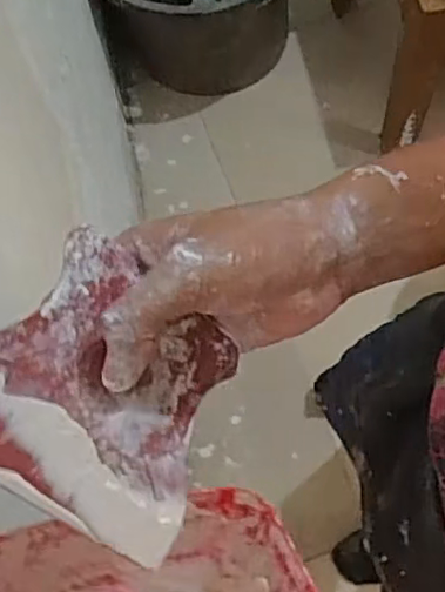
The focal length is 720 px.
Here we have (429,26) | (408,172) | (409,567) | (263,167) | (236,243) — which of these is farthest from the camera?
(263,167)

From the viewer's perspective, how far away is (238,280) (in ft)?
0.941

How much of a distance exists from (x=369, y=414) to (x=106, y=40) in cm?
127.6

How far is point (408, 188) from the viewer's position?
32.9cm

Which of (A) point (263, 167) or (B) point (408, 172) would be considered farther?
(A) point (263, 167)

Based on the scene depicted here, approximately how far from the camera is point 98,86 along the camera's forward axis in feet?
5.354

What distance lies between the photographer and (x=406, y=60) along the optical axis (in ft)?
4.510

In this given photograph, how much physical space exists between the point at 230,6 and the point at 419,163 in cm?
120.8

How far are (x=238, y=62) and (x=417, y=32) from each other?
46.5 centimetres

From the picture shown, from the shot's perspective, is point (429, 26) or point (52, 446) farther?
point (429, 26)

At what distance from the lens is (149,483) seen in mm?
315

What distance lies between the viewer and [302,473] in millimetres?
1439

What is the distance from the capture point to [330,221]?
1.012 ft

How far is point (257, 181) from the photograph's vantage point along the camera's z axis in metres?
1.750

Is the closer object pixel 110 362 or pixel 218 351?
pixel 110 362

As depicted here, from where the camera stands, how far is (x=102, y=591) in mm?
390

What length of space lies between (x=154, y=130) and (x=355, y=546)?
3.434ft

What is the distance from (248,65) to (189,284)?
147.7 centimetres

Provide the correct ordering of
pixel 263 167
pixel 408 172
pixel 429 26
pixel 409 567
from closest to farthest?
pixel 408 172, pixel 409 567, pixel 429 26, pixel 263 167

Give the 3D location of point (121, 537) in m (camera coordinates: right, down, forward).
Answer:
(-0.042, 0.101, 0.307)

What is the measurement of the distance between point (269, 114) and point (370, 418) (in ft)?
4.154

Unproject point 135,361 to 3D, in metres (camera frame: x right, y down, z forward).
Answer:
(-0.034, 0.026, 0.294)

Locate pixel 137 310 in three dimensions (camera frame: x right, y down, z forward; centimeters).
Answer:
(-3.2, 0.6, 28.4)
